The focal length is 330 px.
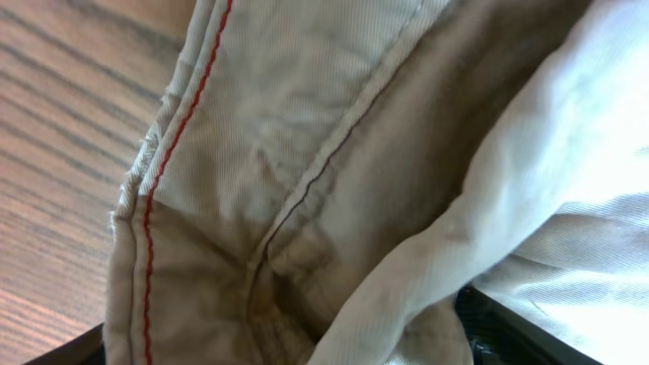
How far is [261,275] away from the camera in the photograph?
0.093m

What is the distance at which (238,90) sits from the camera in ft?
0.233

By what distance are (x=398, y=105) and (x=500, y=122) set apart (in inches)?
0.83

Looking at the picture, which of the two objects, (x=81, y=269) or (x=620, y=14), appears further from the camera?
(x=81, y=269)

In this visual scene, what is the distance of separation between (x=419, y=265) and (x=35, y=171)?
101 mm

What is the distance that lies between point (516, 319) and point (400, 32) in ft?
0.214

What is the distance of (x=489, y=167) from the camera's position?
0.226 ft

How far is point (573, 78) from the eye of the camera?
2.46 inches

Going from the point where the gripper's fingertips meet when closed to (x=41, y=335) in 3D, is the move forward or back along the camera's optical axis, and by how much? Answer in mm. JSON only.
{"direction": "forward", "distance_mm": 29}

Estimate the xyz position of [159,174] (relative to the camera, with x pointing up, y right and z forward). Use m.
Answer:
(0.002, -0.040, 0.079)

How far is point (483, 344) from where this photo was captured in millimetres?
80

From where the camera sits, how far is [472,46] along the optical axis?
64 mm

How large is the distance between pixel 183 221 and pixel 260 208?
2.0 centimetres

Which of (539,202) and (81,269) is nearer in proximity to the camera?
(539,202)

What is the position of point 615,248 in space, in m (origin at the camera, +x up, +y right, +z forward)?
(-0.016, 0.072, 0.081)

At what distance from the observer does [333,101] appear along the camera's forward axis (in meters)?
0.070

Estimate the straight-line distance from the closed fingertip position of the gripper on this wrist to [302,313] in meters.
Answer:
0.008

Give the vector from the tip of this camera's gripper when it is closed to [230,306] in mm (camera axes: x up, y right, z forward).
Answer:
(-1, -26, -3)

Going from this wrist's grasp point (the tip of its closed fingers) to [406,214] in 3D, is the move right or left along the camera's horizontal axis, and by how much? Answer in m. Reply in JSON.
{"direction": "right", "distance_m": 0.021}

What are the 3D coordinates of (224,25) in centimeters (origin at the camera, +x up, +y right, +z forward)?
(3.1, -2.0, 6.5)

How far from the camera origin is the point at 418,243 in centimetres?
7.6

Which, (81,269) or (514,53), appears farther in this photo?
(81,269)

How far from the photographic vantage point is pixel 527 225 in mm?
76

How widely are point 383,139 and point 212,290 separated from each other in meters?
0.060
